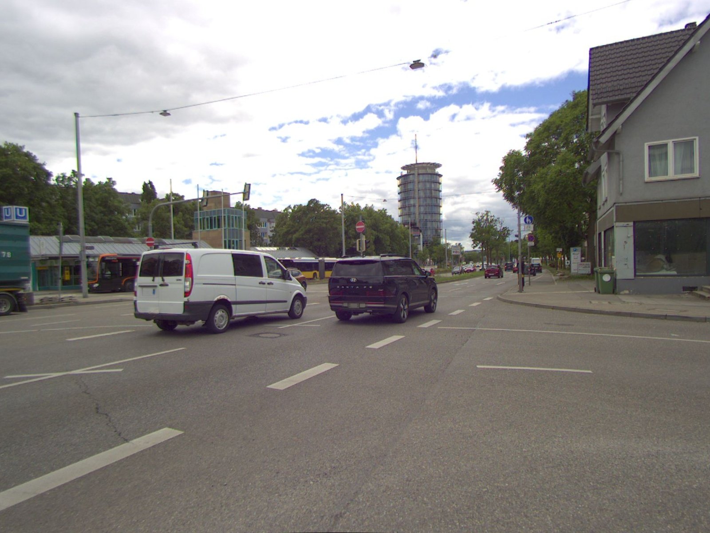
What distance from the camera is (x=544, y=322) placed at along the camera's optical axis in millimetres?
10574

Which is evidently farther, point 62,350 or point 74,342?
point 74,342

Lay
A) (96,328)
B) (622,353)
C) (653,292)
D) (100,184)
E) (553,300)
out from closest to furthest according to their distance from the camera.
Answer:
(622,353)
(96,328)
(553,300)
(653,292)
(100,184)

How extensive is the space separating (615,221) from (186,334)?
1734 cm

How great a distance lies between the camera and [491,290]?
72.9ft

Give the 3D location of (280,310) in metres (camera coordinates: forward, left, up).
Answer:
(12.04, 2.09, -1.18)

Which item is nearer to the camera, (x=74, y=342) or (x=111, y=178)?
(x=74, y=342)

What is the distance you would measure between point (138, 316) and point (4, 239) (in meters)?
13.3

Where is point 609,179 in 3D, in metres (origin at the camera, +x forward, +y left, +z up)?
(19.05, -10.77, 3.53)

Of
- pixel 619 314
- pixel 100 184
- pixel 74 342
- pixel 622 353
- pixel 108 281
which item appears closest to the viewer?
pixel 622 353

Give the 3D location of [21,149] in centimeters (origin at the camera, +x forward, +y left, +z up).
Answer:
(4974, 3918, 1315)

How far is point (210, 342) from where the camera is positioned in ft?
26.5

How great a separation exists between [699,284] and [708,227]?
7.04ft

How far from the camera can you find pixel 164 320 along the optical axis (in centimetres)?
881

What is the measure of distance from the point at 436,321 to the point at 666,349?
4676 millimetres

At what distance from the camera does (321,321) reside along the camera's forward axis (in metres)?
10.8

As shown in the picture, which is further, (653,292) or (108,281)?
(653,292)

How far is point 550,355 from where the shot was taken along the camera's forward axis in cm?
708

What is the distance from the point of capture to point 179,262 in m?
8.91

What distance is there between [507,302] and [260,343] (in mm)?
10309

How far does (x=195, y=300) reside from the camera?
31.0ft

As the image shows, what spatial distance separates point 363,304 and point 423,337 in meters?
1.90

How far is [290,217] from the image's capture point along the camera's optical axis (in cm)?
7949
